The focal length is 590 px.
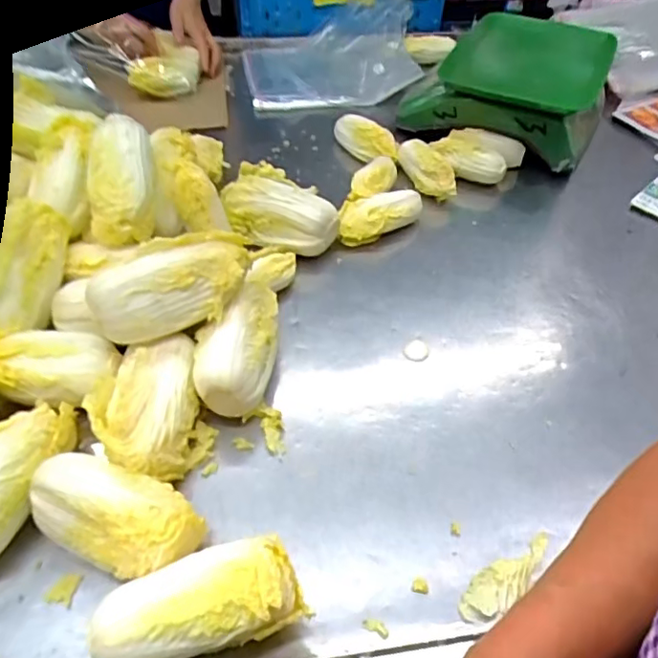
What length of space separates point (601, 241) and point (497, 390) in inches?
12.18

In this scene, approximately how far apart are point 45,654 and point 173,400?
0.694 ft

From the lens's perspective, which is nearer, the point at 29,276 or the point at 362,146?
the point at 29,276

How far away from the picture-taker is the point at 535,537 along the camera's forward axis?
502 mm

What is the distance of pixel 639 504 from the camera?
12.61 inches

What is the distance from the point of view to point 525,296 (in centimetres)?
71.8

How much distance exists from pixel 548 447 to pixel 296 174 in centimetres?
55.0

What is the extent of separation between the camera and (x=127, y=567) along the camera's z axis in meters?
0.427

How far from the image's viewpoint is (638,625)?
28.9 centimetres

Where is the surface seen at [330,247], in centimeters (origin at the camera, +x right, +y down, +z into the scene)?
(0.2, -10.8, 77.4)

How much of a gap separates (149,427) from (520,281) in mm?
473

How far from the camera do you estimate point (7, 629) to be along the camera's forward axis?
1.468 feet

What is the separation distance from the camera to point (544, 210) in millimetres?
833

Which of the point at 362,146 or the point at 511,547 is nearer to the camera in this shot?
the point at 511,547

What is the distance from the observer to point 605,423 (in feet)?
1.925

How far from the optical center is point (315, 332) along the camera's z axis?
66.6 cm

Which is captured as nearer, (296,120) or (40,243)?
(40,243)

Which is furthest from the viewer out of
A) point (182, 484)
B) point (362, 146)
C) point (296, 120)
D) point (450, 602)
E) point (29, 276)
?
point (296, 120)

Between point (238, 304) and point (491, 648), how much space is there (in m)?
0.384

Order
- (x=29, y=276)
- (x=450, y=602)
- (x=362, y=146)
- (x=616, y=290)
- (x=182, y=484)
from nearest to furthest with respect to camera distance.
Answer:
(x=450, y=602)
(x=182, y=484)
(x=29, y=276)
(x=616, y=290)
(x=362, y=146)

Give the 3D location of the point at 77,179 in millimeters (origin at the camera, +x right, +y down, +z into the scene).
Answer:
(-286, -170, 669)

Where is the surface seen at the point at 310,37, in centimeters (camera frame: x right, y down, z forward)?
(-3.8, -59.3, 119.6)

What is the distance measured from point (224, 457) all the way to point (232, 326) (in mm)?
122
